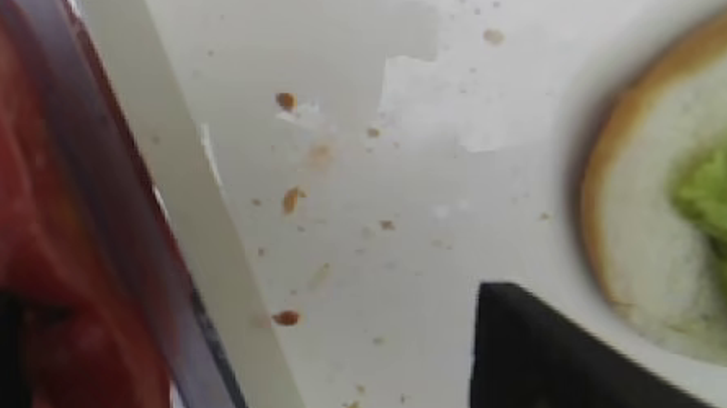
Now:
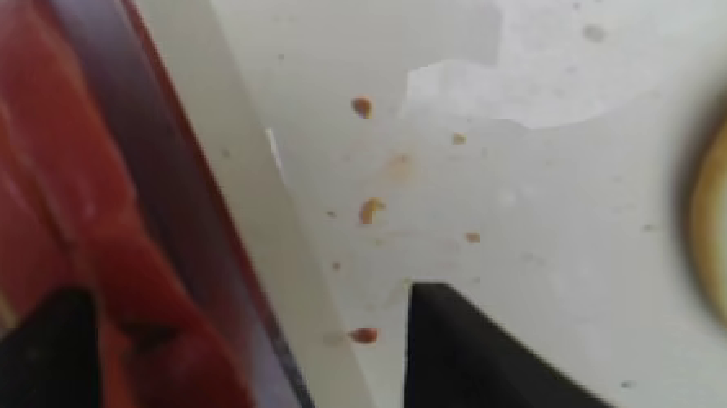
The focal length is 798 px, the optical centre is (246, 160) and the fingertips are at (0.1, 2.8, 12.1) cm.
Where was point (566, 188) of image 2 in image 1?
[470, 179]
